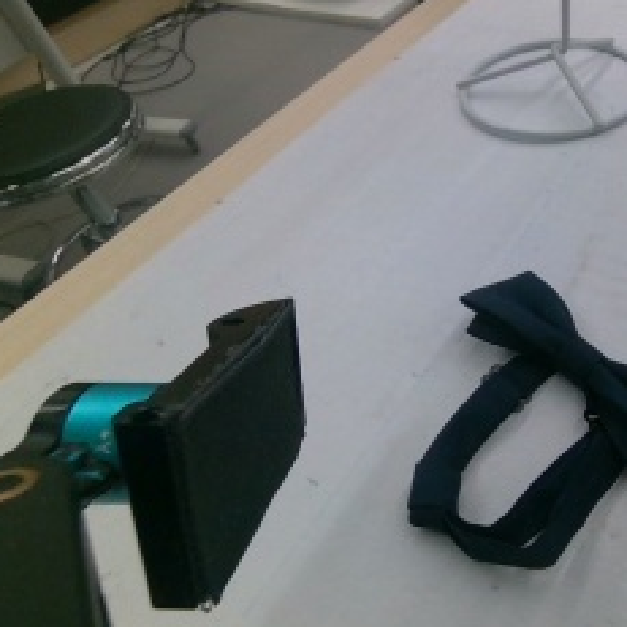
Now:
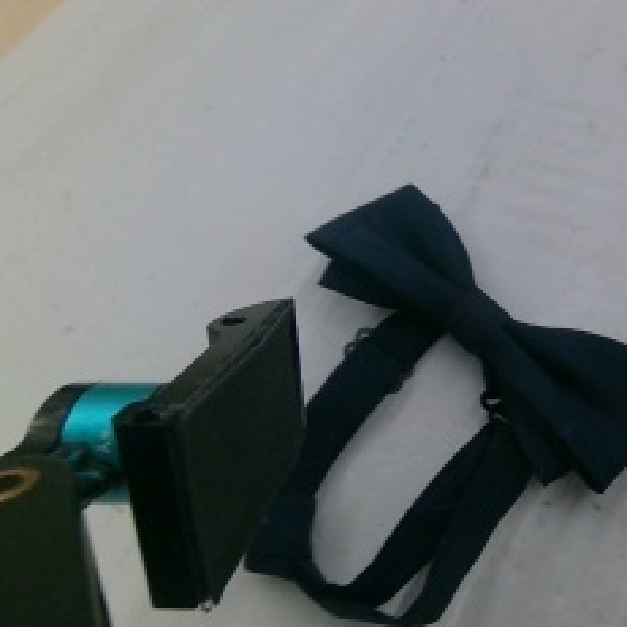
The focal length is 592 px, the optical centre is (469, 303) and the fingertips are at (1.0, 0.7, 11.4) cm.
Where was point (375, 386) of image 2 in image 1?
[503, 406]
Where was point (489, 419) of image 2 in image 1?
[590, 428]
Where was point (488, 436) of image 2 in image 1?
[590, 438]
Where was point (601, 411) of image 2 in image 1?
out of view
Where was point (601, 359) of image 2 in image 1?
out of view
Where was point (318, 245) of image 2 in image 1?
[468, 303]
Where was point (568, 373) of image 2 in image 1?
out of view
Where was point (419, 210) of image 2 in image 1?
[536, 287]
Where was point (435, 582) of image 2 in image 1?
[550, 536]
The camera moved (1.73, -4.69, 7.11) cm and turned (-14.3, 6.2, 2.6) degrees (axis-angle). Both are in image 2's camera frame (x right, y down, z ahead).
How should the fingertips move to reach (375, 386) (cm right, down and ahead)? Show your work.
In image 1: (503, 406)
Lens distortion: small
With the camera's turn undone = (503, 406) rotated by (14.3, -6.2, -2.6) degrees = (440, 257)
Shift in y = 257 - 386 = -129 px
Pixels from centre = 257 - 303 = -46 px
Depth = (focal length · move down - pixels from centre · move ahead) / shift = (592 · (-4.69) - (-46) · 7.11) / (-129) = (-2776.48 - (-327.06)) / (-129) = -2449.42 / (-129) = 19.0 cm
Right of the camera = (x - centre x) · depth / focal length = (375 - 469) · 19.0 / 592 = -3.0 cm
Down from the camera = (y - centre y) · depth / focal length = (386 - 303) · 19.0 / 592 = 2.7 cm
Offset = (right, down, depth) - fingertips = (-3.0, 2.7, 19.0) - (1.0, 0.7, 11.4) = (-4.0, 2.0, 7.6) cm
Is that point where the fingertips would close? no
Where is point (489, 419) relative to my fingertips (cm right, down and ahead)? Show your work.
In image 1: (590, 428)
Lens distortion: small
With the camera's turn undone = (590, 428) rotated by (14.3, -6.2, -2.6) degrees = (524, 274)
Shift in y = 274 - 419 = -145 px
Pixels from centre = 274 - 303 = -29 px
Depth = (focal length · move down - pixels from centre · move ahead) / shift = (592 · (-4.69) - (-29) · 7.11) / (-145) = (-2776.48 - (-206.19)) / (-145) = -2570.29 / (-145) = 17.7 cm
Right of the camera = (x - centre x) · depth / focal length = (489 - 469) · 17.7 / 592 = 0.6 cm
Down from the camera = (y - centre y) · depth / focal length = (419 - 303) · 17.7 / 592 = 3.5 cm
Offset = (right, down, depth) - fingertips = (0.6, 3.5, 17.7) - (1.0, 0.7, 11.4) = (-0.4, 2.8, 6.3) cm
Is that point where the fingertips would close? no
